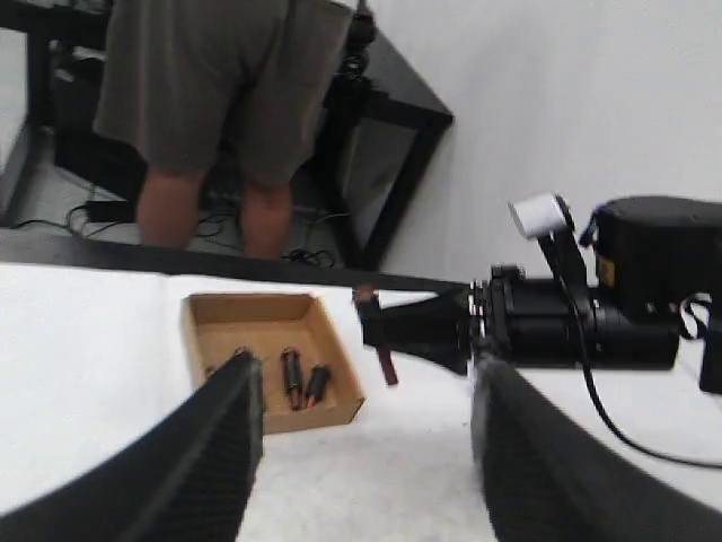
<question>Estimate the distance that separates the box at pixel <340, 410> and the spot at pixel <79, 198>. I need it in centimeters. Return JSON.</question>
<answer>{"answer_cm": 144.2}</answer>
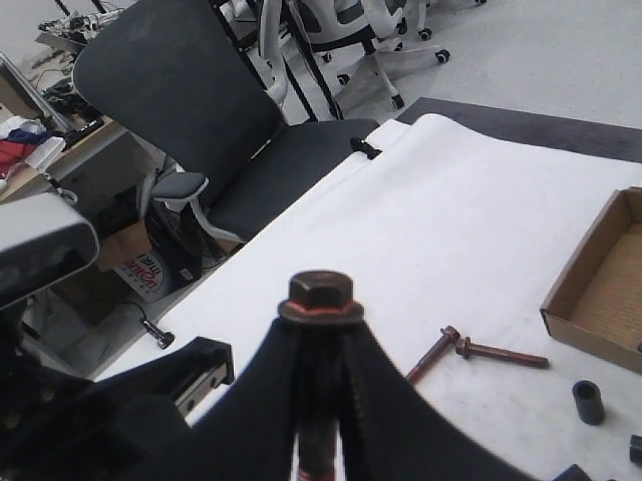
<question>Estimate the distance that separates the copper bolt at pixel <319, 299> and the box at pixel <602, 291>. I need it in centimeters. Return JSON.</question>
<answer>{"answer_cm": 40.8}</answer>
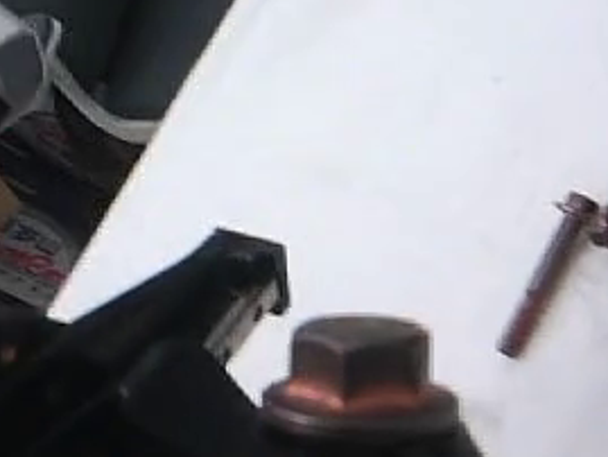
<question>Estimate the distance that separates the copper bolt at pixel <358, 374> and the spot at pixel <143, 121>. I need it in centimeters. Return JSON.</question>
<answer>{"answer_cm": 143.7}</answer>
